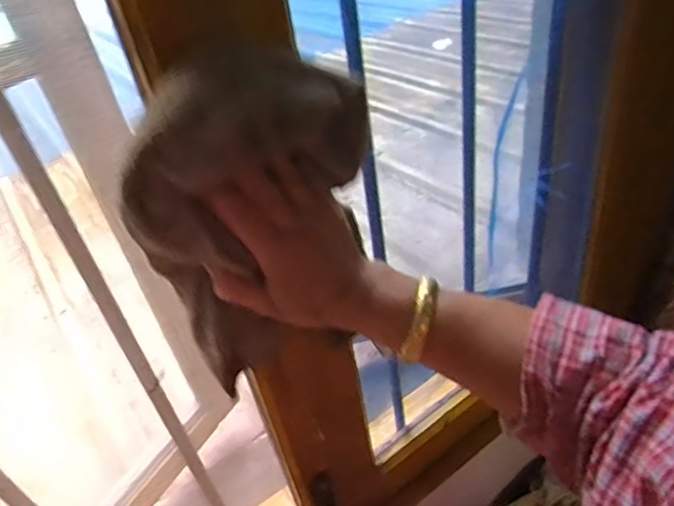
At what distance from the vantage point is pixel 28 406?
1.016 metres

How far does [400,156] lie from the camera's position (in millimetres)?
1450

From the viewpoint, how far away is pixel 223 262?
14.20 inches

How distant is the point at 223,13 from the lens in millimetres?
313

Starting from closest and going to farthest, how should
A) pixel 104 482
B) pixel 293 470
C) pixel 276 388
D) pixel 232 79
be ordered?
pixel 232 79 → pixel 276 388 → pixel 293 470 → pixel 104 482

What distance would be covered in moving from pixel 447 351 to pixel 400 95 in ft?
4.857

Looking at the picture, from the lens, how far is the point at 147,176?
0.297 meters

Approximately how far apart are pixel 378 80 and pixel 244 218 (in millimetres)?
1618

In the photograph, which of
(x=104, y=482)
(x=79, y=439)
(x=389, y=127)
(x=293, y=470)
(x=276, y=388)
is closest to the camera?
(x=276, y=388)

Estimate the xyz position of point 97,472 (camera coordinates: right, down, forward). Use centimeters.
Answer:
(-36.0, 33.0, 88.0)

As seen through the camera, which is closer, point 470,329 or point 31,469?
point 470,329

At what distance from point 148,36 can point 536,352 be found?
11.59 inches

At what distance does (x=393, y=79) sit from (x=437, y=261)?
38.89 inches

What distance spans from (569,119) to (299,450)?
18.79 inches

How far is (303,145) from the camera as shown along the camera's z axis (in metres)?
0.350

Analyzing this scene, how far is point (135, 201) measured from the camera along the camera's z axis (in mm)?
308

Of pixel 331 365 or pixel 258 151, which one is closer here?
pixel 258 151

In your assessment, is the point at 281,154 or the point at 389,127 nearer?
the point at 281,154

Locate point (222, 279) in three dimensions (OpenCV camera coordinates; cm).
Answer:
(-7.3, 1.7, 37.1)

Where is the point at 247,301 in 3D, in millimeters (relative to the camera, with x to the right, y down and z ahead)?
(-59, 32, 383)

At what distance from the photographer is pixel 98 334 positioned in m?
1.106

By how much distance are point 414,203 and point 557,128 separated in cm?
59.8

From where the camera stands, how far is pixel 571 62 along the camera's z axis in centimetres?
62.9
